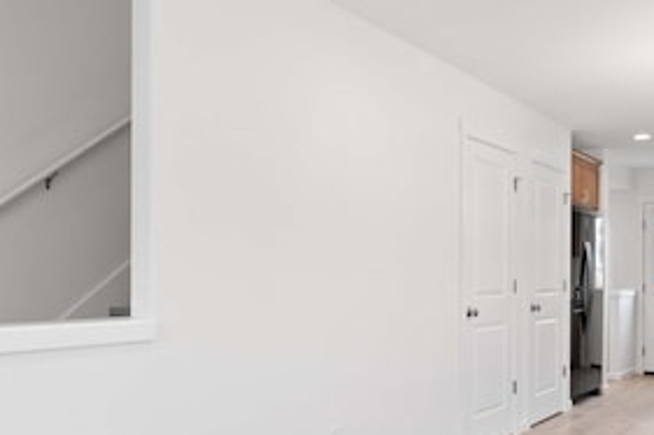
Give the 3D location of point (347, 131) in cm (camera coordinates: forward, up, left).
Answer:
(359, 44, -12)

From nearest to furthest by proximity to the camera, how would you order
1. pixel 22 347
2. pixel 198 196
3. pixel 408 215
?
pixel 22 347, pixel 198 196, pixel 408 215

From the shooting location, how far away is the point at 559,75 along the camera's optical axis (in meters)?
4.65

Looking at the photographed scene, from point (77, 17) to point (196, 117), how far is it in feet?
4.88

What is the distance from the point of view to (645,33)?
3.83 meters

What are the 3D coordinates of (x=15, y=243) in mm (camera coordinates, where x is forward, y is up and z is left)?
(3446, -140, 1556)

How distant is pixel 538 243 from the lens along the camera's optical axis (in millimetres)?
5530

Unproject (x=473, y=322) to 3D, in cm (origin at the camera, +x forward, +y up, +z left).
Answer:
(456, -73, -101)

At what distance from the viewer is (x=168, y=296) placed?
8.55 feet

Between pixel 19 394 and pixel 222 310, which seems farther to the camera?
pixel 222 310

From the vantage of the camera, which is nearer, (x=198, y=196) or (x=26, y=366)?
(x=26, y=366)

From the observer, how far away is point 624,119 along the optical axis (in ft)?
19.4

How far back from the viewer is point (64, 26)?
147 inches

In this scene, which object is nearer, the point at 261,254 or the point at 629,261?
the point at 261,254

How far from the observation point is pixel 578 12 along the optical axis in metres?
3.56

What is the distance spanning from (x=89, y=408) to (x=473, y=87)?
339 centimetres

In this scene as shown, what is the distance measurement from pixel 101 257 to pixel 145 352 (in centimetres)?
149

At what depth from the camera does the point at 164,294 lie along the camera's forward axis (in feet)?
8.49

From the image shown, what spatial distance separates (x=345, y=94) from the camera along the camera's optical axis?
3.59 meters

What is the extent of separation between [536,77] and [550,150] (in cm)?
127

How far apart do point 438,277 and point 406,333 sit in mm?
492

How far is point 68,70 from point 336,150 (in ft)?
4.96

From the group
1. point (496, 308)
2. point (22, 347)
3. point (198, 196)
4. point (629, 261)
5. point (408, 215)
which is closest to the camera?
point (22, 347)
